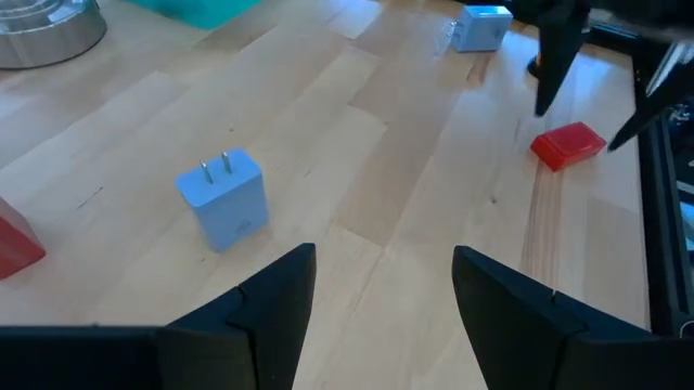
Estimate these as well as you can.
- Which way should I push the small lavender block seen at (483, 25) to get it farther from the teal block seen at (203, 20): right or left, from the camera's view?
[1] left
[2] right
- 2
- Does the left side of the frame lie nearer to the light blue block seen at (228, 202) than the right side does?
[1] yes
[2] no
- 1
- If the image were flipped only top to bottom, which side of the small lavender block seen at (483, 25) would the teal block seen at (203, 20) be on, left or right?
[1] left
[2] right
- 1
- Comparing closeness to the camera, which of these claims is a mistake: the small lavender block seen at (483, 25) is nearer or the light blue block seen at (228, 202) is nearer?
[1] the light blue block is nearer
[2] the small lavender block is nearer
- 2
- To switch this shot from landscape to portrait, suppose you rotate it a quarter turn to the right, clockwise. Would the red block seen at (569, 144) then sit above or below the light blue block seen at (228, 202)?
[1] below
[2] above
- 1
